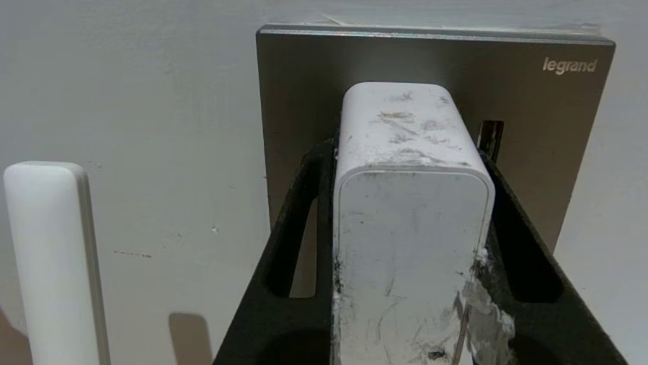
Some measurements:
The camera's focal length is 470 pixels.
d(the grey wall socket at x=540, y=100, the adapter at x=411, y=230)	5.8 cm
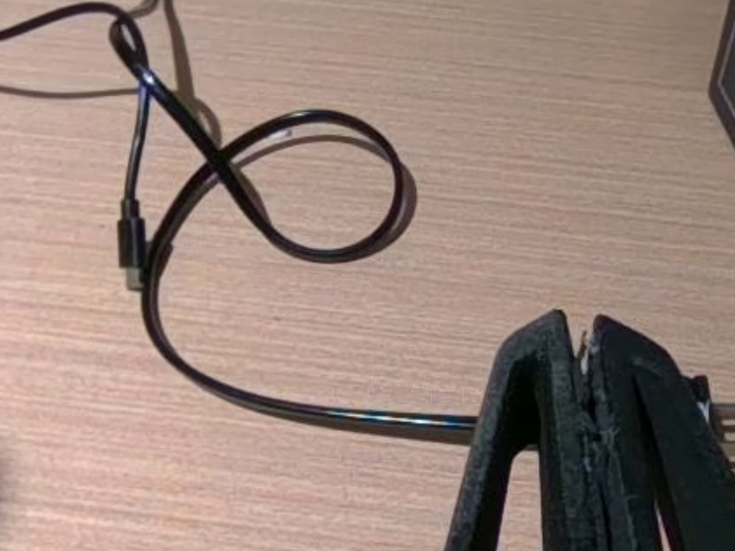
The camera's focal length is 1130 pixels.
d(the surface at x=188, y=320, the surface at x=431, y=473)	10.0 cm
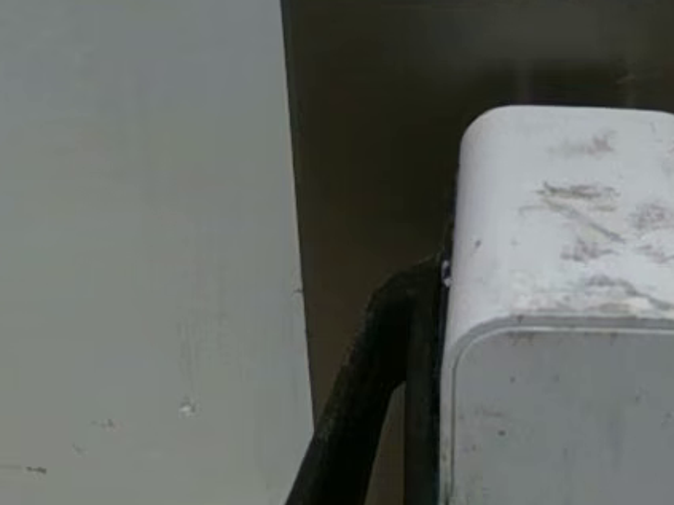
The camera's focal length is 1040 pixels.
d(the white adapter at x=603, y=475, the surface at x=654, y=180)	3.2 cm
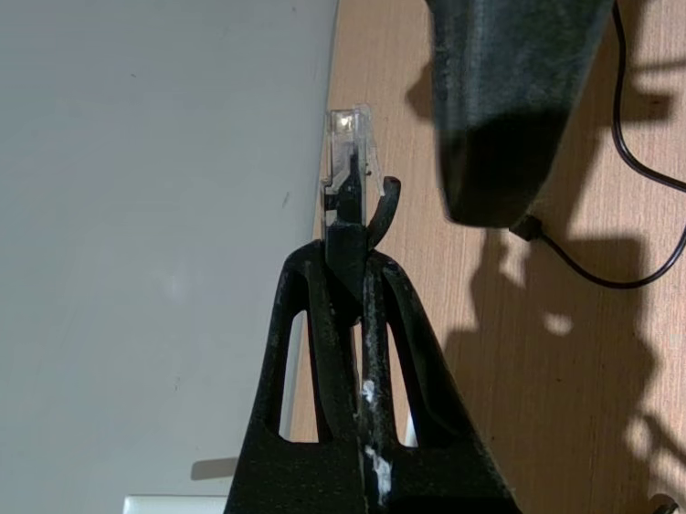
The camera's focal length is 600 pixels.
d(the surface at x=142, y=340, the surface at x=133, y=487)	10.4 cm
